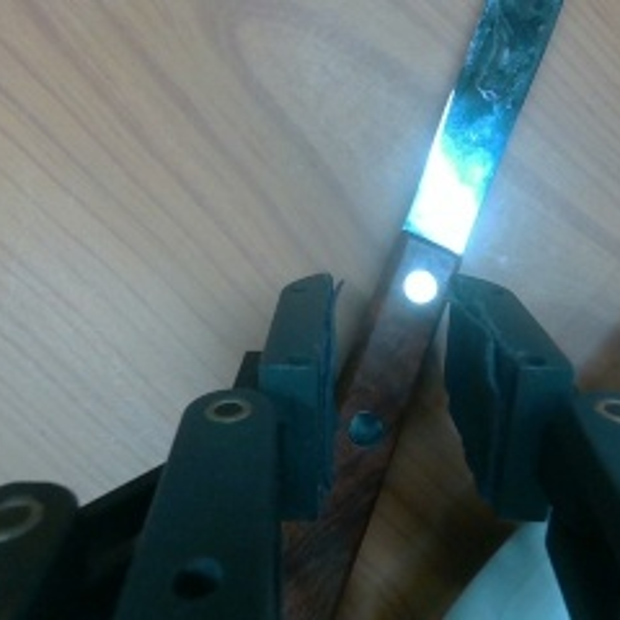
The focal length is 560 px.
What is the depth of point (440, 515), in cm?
11.0
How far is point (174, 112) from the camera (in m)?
0.114
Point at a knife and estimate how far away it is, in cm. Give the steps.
Location: (378, 381)
Edge pixels: (377, 291), (440, 315)
Size in the image = √((440 − 377)² + (315 − 291)²) = 67 px
Physical size ≈ 1.1 cm
Depth = focal length × physical size / size in the image = 560 × 1.1 / 67 = 9.2 cm
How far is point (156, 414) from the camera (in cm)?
10.8
